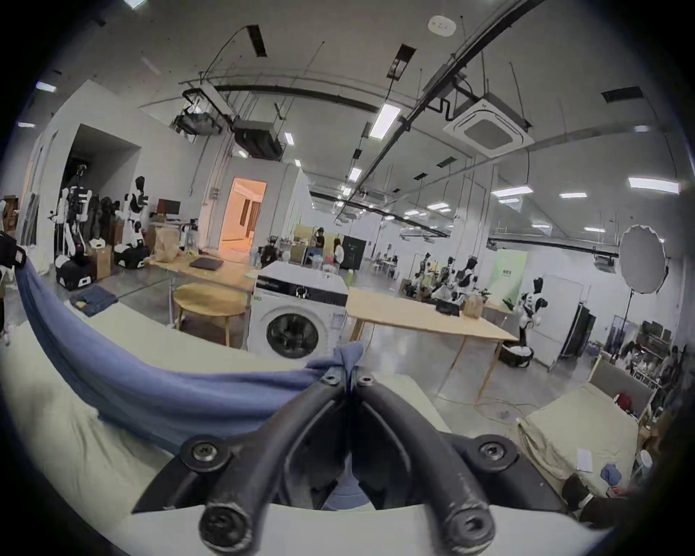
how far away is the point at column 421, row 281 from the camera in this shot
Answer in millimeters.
6069 mm
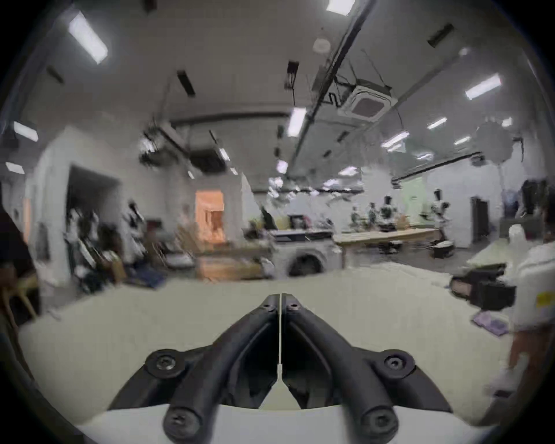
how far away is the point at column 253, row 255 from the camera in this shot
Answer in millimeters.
1589 mm
